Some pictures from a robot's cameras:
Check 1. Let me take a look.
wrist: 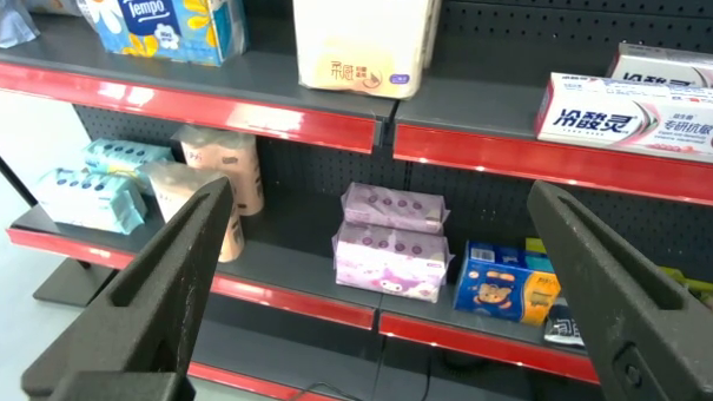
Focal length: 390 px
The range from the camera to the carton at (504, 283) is twenty-five inches.
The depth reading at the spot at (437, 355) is thirty-nine inches.
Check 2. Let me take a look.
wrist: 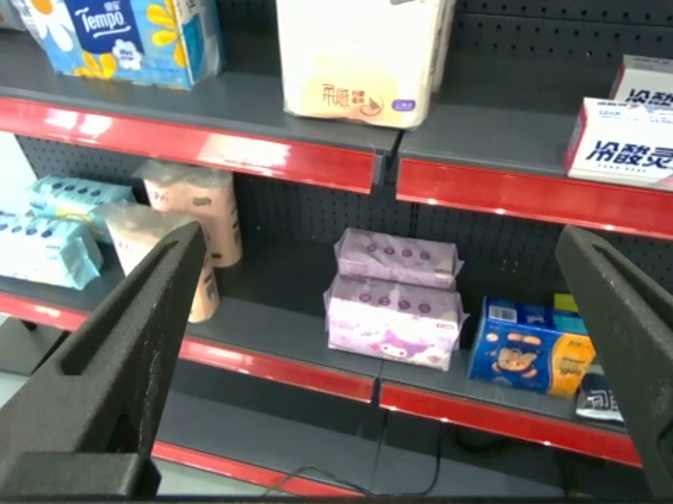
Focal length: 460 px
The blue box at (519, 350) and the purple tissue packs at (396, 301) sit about seven inches from each other.
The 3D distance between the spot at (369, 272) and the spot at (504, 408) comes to eleven inches.
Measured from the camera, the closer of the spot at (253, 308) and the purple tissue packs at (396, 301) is the purple tissue packs at (396, 301).
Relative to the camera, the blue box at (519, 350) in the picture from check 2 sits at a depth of twenty-five inches.
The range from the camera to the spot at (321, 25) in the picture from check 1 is eighteen inches.
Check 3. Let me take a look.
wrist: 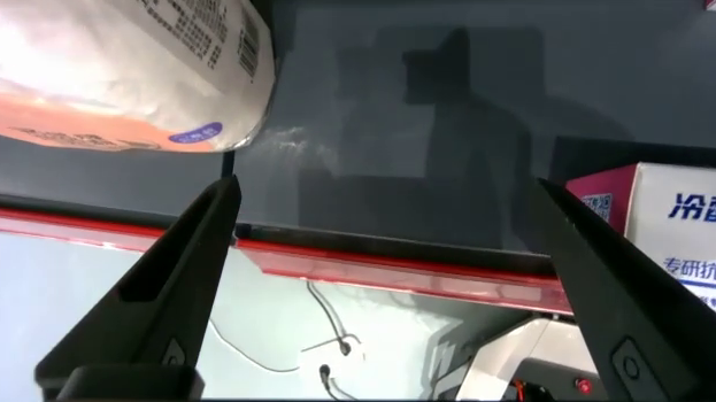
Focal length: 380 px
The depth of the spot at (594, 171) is seven inches.
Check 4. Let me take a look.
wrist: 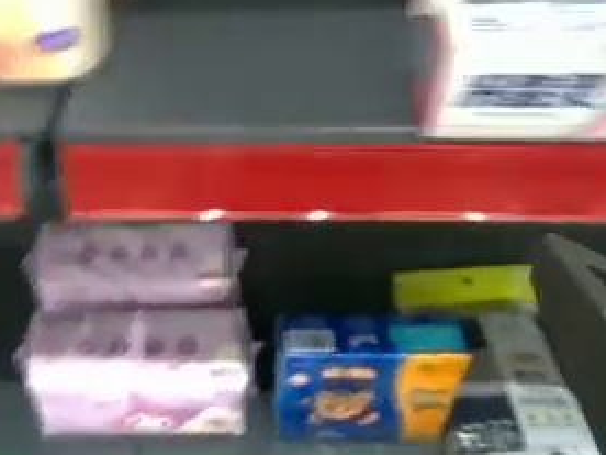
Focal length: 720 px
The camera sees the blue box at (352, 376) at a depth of twenty-four inches.
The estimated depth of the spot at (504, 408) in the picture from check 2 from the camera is twenty-six inches.
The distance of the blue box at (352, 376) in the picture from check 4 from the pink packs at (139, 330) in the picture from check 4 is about eight inches.
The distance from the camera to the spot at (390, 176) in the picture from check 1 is thirty-four inches.
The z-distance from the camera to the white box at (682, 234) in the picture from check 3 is four inches.
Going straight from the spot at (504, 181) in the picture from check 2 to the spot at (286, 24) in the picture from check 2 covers ten inches.
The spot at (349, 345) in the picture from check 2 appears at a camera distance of twenty-eight inches.
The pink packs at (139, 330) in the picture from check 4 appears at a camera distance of twenty-five inches.
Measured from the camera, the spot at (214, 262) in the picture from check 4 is twenty-seven inches away.
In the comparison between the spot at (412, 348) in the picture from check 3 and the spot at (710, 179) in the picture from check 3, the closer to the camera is the spot at (710, 179) in the picture from check 3.
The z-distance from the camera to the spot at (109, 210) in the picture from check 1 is thirty inches.
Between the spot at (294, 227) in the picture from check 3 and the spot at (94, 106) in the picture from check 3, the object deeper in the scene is the spot at (294, 227) in the picture from check 3.
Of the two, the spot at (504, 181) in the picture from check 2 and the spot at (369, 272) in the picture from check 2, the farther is the spot at (369, 272) in the picture from check 2.
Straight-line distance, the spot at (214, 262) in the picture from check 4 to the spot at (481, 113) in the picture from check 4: fifteen inches.
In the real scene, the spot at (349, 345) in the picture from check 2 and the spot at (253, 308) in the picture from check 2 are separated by eight inches, point to point.
